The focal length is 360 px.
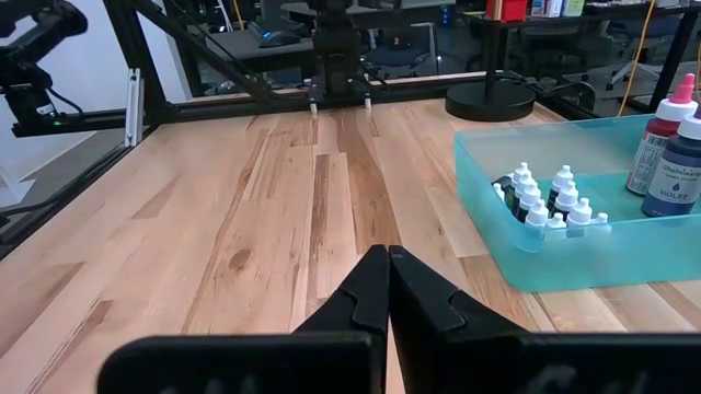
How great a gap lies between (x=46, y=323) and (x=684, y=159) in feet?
1.80

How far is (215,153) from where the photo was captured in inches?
22.35

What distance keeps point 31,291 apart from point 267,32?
45.01 inches

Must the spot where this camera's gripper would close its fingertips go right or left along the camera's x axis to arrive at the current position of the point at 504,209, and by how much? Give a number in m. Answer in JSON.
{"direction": "right", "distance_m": 0.101}

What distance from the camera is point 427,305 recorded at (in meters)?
0.07

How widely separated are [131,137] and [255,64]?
52.0 cm

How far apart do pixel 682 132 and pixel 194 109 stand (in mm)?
755

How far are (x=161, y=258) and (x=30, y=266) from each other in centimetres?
13.5

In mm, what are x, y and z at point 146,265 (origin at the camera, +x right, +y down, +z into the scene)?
(-200, 64, 338)

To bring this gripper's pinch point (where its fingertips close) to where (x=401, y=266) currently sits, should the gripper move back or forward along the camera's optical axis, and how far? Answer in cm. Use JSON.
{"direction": "back", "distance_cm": 2.1}

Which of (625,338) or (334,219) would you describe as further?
(334,219)

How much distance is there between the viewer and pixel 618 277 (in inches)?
10.44

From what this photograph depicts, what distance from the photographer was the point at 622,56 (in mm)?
3248

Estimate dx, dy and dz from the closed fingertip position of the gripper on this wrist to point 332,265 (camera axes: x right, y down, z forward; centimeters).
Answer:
(-3.1, 4.1, 21.0)

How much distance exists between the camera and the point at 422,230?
1.155ft

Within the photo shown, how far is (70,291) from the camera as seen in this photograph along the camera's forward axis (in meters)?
0.31

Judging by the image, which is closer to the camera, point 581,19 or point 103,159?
point 103,159

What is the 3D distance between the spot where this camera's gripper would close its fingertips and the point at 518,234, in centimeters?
17.8

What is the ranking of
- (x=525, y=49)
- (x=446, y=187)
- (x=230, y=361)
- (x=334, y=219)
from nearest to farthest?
(x=230, y=361), (x=334, y=219), (x=446, y=187), (x=525, y=49)

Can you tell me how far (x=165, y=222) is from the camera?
0.40 meters

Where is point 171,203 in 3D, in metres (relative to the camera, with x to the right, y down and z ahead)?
(-0.228, 0.006, 0.440)

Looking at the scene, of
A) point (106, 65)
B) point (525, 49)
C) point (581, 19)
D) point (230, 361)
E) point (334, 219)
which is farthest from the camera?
point (525, 49)

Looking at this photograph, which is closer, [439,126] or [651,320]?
[651,320]

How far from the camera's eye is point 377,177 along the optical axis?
45.5 centimetres

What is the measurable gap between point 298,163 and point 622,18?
2391 millimetres

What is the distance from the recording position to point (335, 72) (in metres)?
0.69

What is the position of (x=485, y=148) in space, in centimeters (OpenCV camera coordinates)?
(14.6, -5.6, 39.9)
